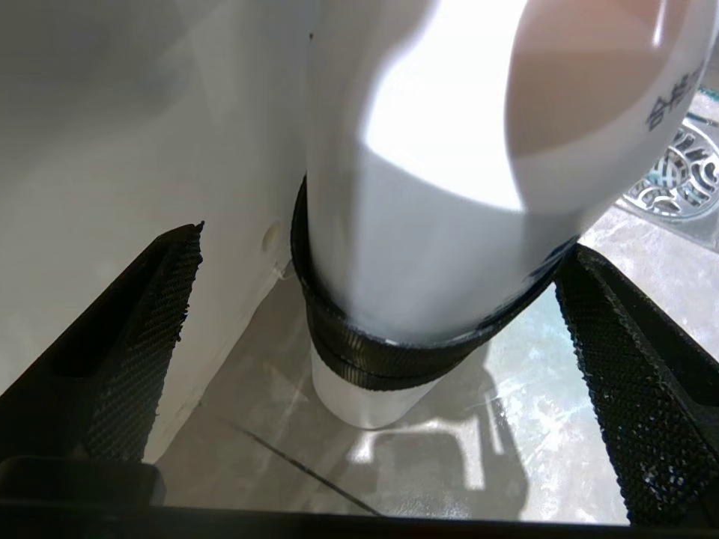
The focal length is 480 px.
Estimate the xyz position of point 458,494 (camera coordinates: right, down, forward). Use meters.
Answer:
(0.052, 0.119, 0.256)

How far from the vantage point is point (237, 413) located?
264mm

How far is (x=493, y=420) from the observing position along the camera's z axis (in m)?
0.272

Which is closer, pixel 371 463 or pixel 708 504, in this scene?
pixel 708 504

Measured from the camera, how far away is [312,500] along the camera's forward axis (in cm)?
24.9

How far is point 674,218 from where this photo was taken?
32.7cm

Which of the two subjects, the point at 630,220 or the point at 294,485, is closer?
the point at 294,485

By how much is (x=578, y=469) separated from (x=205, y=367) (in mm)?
209

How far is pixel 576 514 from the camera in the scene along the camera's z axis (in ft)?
0.839

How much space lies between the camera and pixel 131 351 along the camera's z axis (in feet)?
0.265

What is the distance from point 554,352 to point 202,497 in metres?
0.212

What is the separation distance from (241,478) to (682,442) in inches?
8.84

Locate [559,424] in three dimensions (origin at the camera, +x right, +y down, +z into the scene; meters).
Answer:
(0.110, 0.086, 0.273)

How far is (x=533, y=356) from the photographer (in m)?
0.287

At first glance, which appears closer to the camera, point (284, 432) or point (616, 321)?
point (616, 321)

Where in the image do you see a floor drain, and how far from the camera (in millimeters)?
[681, 175], 340 millimeters

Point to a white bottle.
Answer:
[449,150]

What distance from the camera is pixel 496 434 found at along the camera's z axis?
26.9 centimetres

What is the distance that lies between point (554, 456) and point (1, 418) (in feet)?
0.879
